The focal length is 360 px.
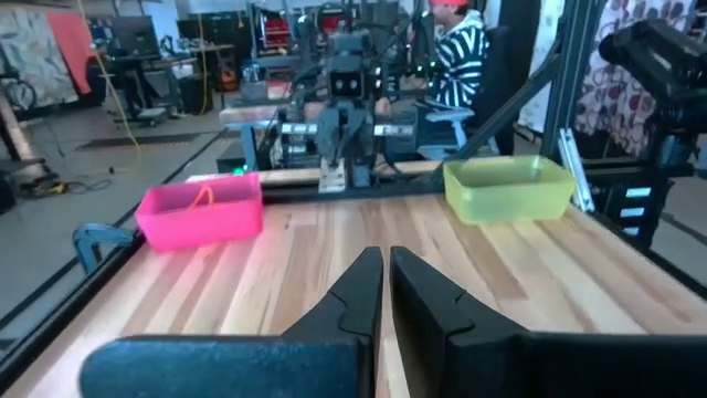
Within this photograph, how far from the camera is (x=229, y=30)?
447.2cm

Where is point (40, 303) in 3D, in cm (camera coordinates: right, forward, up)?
(-158.8, 178.4, -51.0)

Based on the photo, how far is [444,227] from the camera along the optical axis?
571mm

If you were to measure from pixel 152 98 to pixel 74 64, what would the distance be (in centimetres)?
88.4

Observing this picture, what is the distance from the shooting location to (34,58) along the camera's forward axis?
385.4 cm

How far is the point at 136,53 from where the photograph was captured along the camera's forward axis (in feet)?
13.959

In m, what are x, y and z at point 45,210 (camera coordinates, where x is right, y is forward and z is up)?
(-2.447, 2.795, -0.066)

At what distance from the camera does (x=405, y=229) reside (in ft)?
1.874

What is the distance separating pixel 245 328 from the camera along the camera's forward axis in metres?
0.395

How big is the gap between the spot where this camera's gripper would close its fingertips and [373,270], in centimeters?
2.4

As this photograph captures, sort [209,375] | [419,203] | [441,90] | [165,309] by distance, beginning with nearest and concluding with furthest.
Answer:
[209,375] < [165,309] < [419,203] < [441,90]

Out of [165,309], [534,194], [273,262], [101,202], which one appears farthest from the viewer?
[101,202]

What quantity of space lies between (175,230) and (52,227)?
2.759m

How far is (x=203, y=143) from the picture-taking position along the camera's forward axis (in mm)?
4294

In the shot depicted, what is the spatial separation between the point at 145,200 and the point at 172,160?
361.5 cm

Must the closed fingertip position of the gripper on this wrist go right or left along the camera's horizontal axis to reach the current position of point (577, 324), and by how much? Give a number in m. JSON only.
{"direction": "right", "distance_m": 0.222}

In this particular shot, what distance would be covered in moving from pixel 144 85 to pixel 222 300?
504.2cm

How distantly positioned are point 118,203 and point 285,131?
2.953 meters

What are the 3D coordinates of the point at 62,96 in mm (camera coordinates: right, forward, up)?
(-3461, 4178, 1244)

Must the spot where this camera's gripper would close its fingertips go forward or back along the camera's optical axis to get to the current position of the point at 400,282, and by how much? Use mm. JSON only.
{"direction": "back", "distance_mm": 23}

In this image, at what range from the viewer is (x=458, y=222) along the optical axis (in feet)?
1.913

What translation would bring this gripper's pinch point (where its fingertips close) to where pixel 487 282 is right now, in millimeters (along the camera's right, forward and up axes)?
(154, 333, -80)

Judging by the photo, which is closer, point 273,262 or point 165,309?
point 165,309

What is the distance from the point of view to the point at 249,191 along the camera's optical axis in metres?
0.652

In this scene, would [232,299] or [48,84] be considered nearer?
[232,299]

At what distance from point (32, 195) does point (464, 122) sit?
362.7cm

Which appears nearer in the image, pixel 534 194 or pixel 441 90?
pixel 534 194
